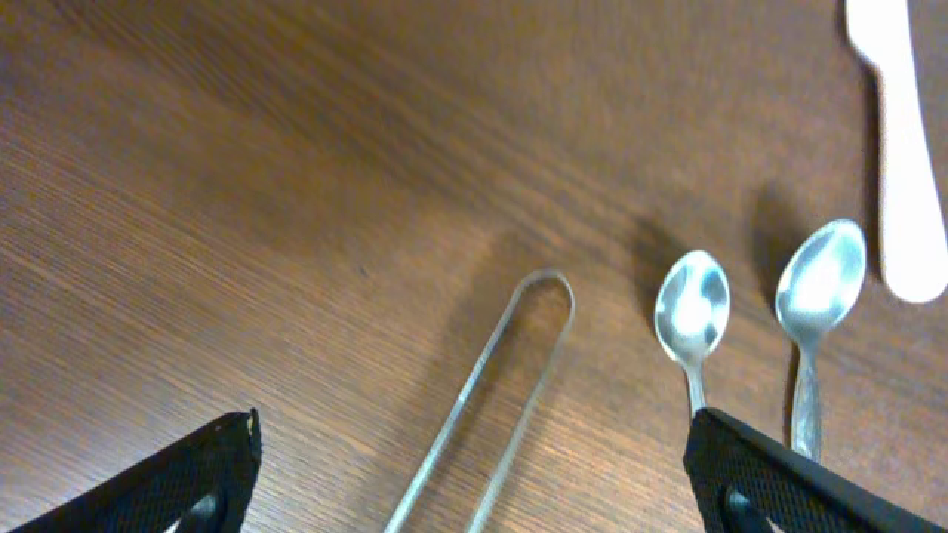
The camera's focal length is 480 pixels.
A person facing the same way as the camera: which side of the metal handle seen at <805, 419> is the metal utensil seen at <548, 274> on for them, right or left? Left
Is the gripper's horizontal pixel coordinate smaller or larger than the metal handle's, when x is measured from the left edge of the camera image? Smaller
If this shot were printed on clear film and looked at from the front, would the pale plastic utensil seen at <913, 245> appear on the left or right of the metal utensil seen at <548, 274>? Right
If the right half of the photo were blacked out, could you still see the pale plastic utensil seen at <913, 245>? No
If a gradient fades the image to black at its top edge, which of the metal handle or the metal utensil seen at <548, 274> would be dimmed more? The metal utensil
